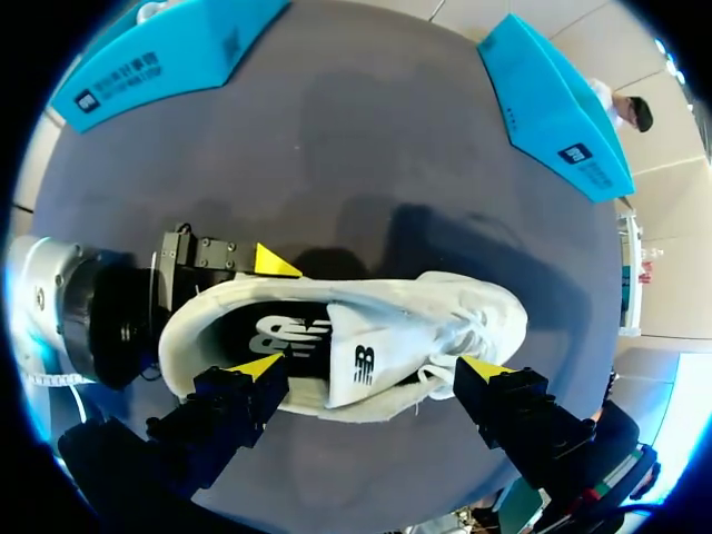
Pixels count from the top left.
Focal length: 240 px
* **camera depth of the white tongue located at <354, 361> (cm):** 10
* **distance camera to the black insole located at <276, 335> (cm):** 15
* **the spot at <397, 363> range from camera (cm):** 12
* **the spot at <357, 101> distance from viewpoint (cm):** 21
* **estimated depth of the spot at <403, 90> (cm):** 23
* **the spot at <204, 110> depth estimate (cm):** 17
